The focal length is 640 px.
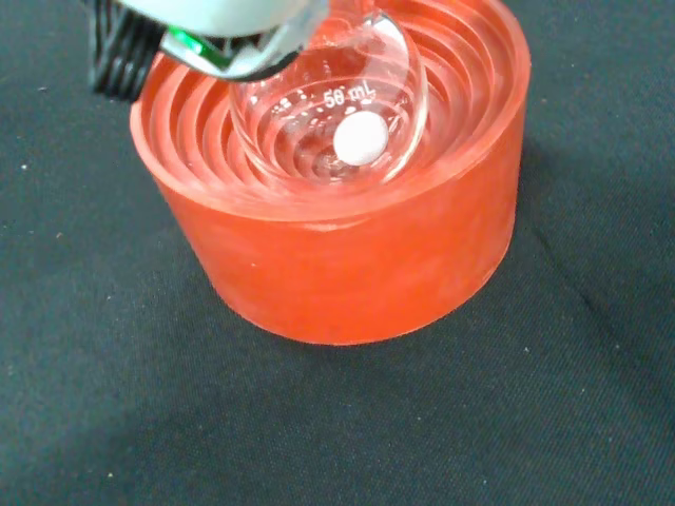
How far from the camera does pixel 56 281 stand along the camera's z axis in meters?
0.19

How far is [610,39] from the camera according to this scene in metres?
0.23

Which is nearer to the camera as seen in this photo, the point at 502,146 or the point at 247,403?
the point at 502,146

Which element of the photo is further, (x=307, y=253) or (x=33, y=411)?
(x=33, y=411)

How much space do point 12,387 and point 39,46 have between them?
17.1cm

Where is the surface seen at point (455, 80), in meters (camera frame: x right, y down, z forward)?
(0.029, -0.044, 0.165)

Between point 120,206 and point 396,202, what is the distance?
11.7 centimetres

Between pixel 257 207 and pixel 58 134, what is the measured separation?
0.459ft

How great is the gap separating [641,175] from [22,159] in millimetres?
206

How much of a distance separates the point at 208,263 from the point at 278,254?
0.03 m

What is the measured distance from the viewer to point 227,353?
0.554 feet

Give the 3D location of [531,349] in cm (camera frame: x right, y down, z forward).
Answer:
(4.6, 2.3, 15.7)

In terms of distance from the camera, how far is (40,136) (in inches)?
9.46

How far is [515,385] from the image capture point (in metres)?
0.15

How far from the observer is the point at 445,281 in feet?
0.51

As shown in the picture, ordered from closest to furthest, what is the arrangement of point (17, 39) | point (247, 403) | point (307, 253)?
point (307, 253)
point (247, 403)
point (17, 39)

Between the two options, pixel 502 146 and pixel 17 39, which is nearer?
pixel 502 146

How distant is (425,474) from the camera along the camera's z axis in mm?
142

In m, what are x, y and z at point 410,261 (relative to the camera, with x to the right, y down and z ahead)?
(0.016, 0.002, 0.144)

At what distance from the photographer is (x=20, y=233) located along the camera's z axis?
20.9 centimetres

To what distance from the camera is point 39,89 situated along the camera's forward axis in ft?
0.85

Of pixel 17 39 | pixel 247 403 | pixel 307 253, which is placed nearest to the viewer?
pixel 307 253

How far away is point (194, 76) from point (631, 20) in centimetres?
15.8
